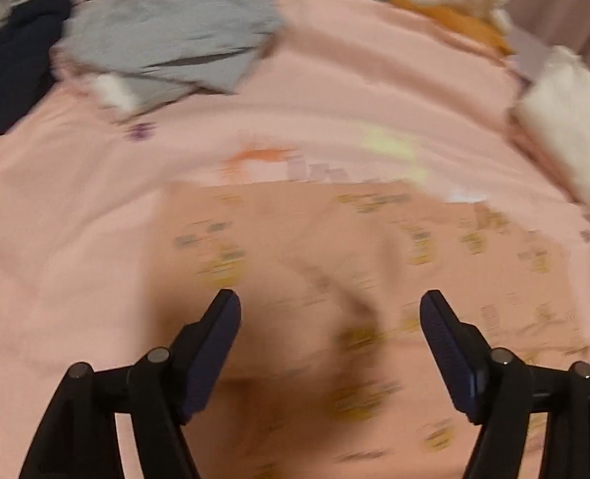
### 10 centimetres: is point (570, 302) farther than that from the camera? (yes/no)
Yes

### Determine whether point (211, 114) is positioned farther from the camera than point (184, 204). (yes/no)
Yes

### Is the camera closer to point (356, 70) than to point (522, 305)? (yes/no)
No

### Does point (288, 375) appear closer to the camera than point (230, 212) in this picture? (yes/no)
Yes

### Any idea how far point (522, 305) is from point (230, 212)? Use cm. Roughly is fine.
28

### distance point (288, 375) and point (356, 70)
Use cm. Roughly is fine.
36

